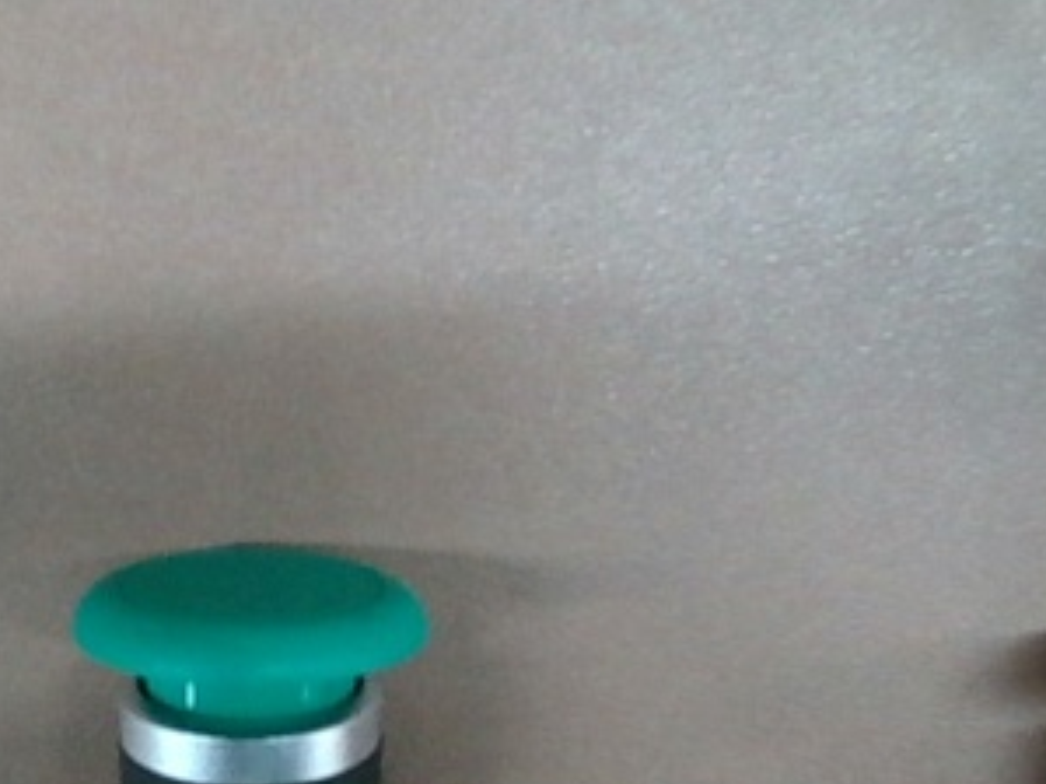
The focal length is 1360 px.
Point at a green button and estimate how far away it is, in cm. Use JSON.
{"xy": [253, 642], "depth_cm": 13.7}
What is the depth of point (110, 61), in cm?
15.4
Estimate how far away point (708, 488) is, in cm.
15.9
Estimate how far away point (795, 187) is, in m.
0.15
